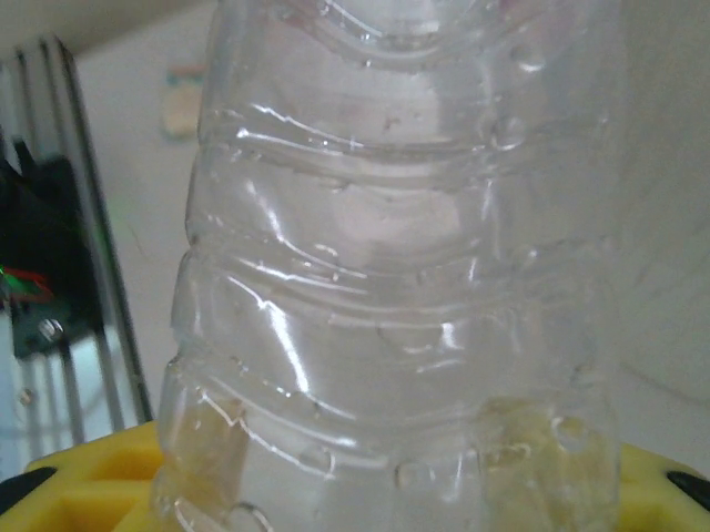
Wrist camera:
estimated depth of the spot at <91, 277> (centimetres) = 36.2
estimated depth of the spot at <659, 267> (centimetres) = 29.0
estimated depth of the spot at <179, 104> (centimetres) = 42.8
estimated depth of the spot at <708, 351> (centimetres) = 26.6
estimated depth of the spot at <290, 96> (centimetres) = 22.7
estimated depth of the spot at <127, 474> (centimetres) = 6.8
